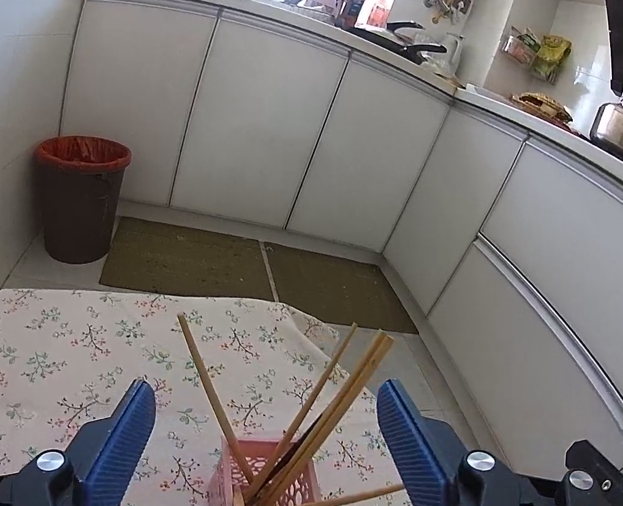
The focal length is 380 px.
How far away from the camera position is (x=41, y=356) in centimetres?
35.6

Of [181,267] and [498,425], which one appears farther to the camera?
[181,267]

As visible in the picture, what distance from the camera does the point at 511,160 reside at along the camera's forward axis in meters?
0.927

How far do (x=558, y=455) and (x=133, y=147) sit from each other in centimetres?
138.5

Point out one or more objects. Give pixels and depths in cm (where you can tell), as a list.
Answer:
- pink lattice basket (263, 494): 28.1 cm
- red liner (84, 154)
- floral tablecloth (24, 381): 31.8 cm

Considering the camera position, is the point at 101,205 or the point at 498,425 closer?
the point at 498,425

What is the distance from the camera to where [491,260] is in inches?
37.30

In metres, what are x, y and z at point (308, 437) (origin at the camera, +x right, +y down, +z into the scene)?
(0.000, 0.152, 0.286)

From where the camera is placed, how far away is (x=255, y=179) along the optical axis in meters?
1.196

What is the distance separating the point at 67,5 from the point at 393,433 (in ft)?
3.617

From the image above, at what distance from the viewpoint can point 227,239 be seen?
1.285 m

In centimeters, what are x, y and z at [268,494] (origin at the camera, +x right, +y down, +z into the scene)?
(-3.3, 20.9, 27.9)

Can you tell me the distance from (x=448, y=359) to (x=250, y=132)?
91.0 centimetres

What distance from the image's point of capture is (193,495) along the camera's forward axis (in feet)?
0.990

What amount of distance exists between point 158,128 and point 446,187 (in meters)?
0.917

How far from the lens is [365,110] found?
45.12 inches

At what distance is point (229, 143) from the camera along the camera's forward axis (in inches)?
43.61

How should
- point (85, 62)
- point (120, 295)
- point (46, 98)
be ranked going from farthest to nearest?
point (85, 62) > point (46, 98) > point (120, 295)
